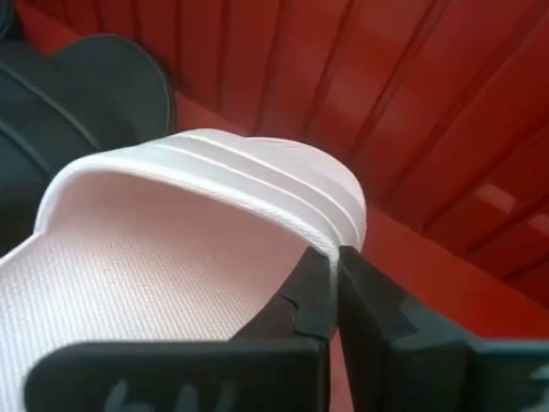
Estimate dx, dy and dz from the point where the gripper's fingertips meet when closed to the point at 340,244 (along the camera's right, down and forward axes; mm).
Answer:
(1, -7, 2)

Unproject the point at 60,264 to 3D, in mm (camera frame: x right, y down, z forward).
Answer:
(-77, 21, 139)

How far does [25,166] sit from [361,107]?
15.7 cm

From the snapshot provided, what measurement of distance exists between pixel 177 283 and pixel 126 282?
0.018 meters

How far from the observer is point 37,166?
163 mm

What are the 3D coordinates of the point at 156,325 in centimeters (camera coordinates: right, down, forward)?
(-4.2, 4.3, 13.7)

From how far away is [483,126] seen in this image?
171 mm

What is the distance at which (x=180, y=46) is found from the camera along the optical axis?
232 mm

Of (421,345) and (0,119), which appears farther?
(0,119)

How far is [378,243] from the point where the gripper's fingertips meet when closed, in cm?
14.6

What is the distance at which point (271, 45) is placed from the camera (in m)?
0.195

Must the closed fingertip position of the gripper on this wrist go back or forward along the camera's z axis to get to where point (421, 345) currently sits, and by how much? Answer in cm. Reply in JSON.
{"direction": "back", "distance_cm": 5.3}

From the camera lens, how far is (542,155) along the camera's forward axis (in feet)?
0.544

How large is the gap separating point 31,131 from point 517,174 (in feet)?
0.746

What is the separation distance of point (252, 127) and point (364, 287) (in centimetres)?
19.0

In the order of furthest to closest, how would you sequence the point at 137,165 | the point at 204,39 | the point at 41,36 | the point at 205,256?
the point at 41,36 → the point at 204,39 → the point at 205,256 → the point at 137,165

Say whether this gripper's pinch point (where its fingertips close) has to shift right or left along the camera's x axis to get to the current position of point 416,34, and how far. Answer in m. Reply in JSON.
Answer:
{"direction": "right", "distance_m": 0.043}

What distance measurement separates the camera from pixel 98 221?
0.148 m

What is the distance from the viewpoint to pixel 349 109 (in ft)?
0.657

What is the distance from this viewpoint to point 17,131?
16.2 cm

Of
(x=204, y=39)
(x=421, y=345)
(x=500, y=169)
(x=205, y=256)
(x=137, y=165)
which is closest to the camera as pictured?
(x=421, y=345)

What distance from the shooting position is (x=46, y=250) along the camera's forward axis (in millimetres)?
139

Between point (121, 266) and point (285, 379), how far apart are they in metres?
0.126

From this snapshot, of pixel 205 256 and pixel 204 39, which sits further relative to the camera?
pixel 204 39

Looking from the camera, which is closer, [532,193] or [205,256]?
[205,256]

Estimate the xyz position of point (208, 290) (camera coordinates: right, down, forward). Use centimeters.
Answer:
(-2.6, 3.3, 14.9)

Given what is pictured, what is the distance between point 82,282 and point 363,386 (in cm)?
10.8
